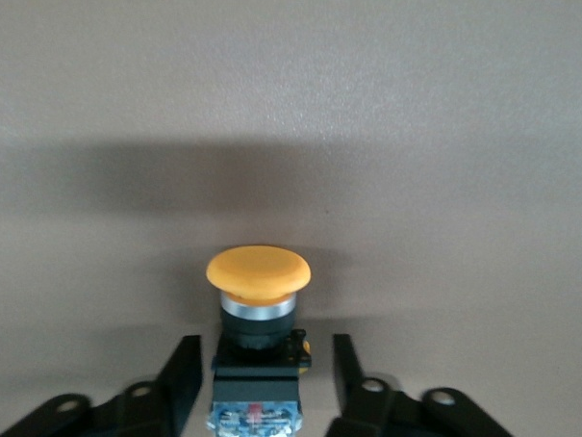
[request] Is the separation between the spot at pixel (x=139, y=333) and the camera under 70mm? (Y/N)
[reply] N
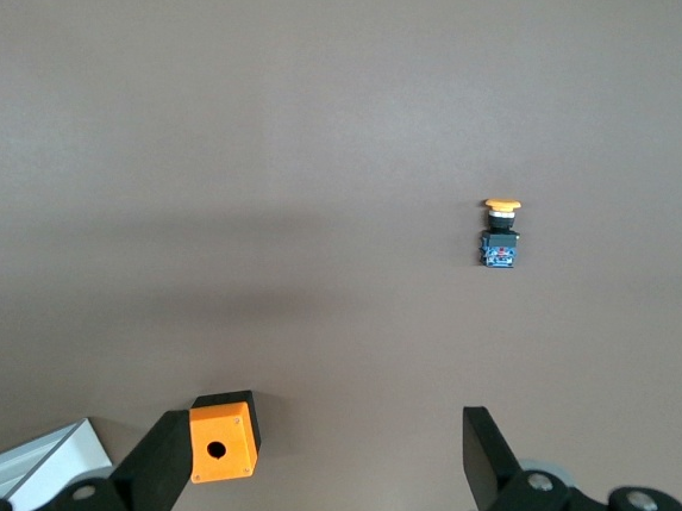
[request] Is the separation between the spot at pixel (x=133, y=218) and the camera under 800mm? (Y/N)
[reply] Y
